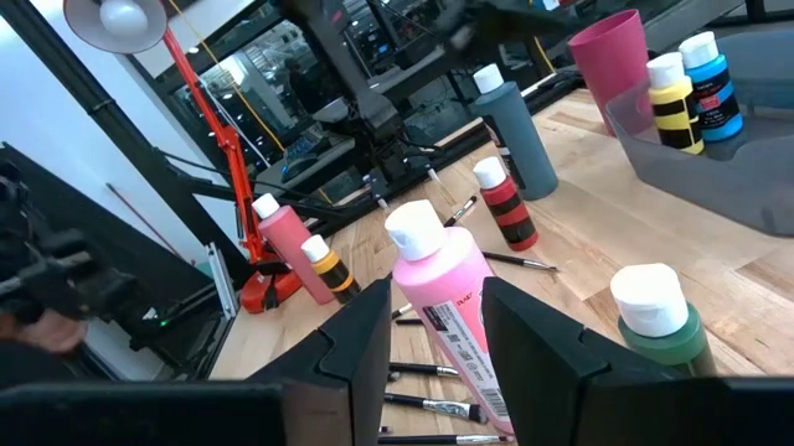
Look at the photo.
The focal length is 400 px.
What's the horizontal offset of the yellow bottle near (676, 119) from the tool tip in this view, in millimetres? Answer in a sentence.
The lateral move that lines the hand up with the yellow bottle near (676, 119) is 255 millimeters to the right.
What's the horizontal offset of the blue bottle near (721, 119) from the tool tip in this view, in millimetres? Answer in a sentence.
The lateral move that lines the hand up with the blue bottle near (721, 119) is 297 millimeters to the right.
What's the horizontal offset of the red bottle near (498, 186) from the tool tip in this view, in millimetres? Answer in a sentence.
The lateral move that lines the hand up with the red bottle near (498, 186) is 81 millimeters to the right.
What's the horizontal offset of the white cap near (643, 285) from the tool tip in this view, in millimetres? Answer in a sentence.
The lateral move that lines the hand up with the white cap near (643, 285) is 94 millimeters to the right.
Going 400 millimeters along the direction the fingers point: short of the yellow bottle near (676, 119) still? True or false?
False.
Along the viewing direction, how far away is the red bottle near (498, 186), in millimetres? Answer in a sentence.
The range from the camera to the red bottle near (498, 186) is 394 millimeters.
From the gripper's perspective, how far above or below its aim is the blue bottle near (721, 119), in millimetres? Answer in a sentence.
From the hand camera's perspective, the blue bottle near (721, 119) is offset from the gripper centerline by 15 millimeters up.
Could you estimate how far the blue bottle near (721, 119) is from the camera, in millimetres? Answer in a sentence.
The blue bottle near (721, 119) has a depth from the camera of 386 millimeters.
